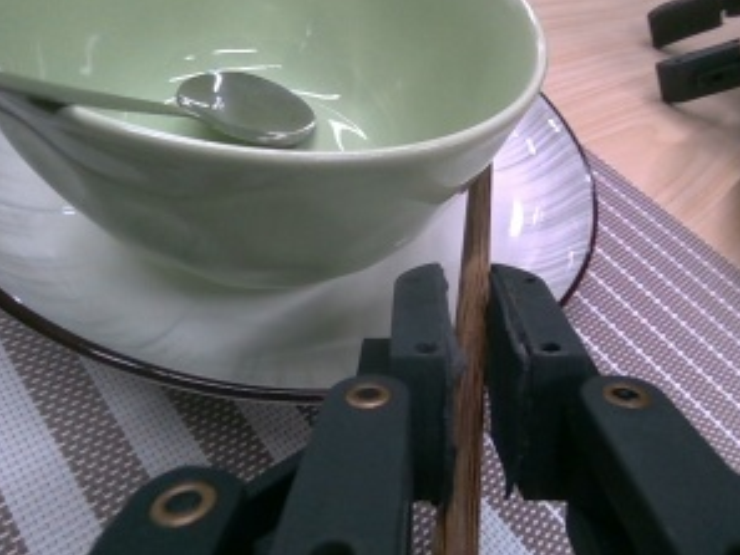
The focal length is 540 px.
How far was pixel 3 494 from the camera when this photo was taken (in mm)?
110

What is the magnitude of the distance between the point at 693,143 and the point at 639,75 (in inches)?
2.38

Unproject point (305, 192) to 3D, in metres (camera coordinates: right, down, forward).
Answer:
(-0.010, -0.014, 0.087)

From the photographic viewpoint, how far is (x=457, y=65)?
15.0cm

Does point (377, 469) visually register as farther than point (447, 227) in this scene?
No

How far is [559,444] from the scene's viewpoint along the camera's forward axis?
74 millimetres

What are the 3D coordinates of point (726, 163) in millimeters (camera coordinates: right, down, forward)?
(179, -58, 256)

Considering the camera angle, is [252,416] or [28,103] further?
[252,416]

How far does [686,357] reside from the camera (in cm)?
16.8

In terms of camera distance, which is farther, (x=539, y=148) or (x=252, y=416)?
(x=539, y=148)

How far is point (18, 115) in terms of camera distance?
3.27 inches

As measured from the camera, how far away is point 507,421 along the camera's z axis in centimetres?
8.0

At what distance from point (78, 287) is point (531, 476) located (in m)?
0.111

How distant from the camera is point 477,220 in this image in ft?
0.365

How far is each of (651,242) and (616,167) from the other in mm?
45

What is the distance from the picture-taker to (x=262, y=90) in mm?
165

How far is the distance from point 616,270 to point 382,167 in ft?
0.446
